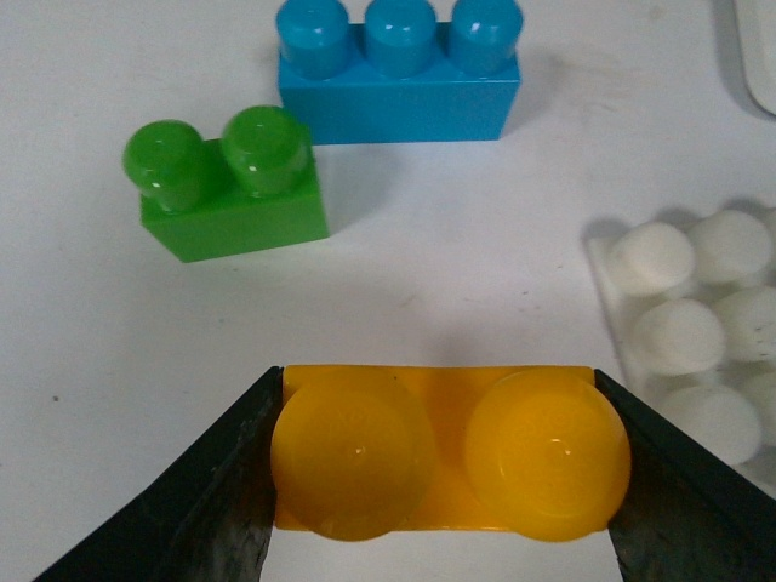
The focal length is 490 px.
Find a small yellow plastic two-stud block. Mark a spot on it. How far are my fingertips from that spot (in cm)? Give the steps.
Where the fingertips would meet: pixel (429, 400), depth ≈ 10.2 cm
Small yellow plastic two-stud block: pixel (383, 449), depth ≈ 7.4 cm
Forward = object depth - fingertip depth = 7.4 - 10.2 = -2.8 cm
Right of the fingertips ≈ -0.9 cm
Down from the fingertips ≈ 0.2 cm
Distance = sqrt(forward^2 + right^2 + down^2) = sqrt((-2.8)^2 + (-0.9)^2 + 0.2^2) = 2.9 cm
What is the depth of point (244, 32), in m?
0.239
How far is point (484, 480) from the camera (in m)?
0.076
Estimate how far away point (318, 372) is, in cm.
8.9
